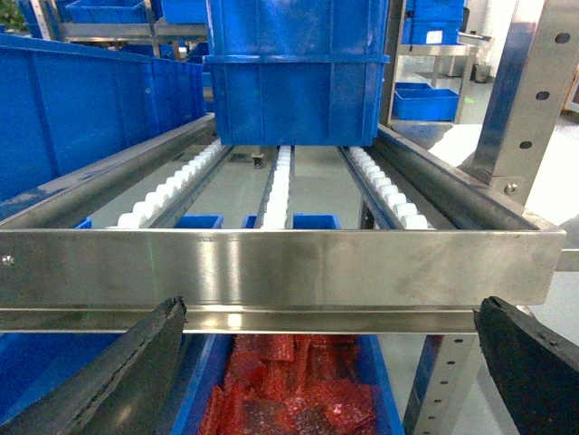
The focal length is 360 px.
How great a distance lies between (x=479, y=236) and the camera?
274 millimetres

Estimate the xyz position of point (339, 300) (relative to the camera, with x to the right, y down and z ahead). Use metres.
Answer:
(0.035, 0.060, 0.294)

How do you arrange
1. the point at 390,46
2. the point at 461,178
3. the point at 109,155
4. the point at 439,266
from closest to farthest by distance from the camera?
the point at 439,266
the point at 461,178
the point at 109,155
the point at 390,46

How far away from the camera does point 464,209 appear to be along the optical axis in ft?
1.279

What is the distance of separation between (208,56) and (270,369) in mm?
624

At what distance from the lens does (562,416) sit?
74 millimetres

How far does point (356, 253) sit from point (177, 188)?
0.310m

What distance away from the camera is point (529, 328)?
92 millimetres

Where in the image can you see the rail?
(271, 268)

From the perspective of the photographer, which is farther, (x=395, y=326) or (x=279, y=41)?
(x=279, y=41)

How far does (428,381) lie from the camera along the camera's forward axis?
582mm

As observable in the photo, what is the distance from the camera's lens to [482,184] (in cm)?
39.2

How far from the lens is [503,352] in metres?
0.088

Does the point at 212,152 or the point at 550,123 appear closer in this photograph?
the point at 550,123

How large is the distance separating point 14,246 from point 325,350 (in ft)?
2.247

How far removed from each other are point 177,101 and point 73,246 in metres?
0.678

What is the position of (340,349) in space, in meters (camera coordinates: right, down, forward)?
(0.105, 0.289, 0.849)

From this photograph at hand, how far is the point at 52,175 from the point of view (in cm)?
44.8
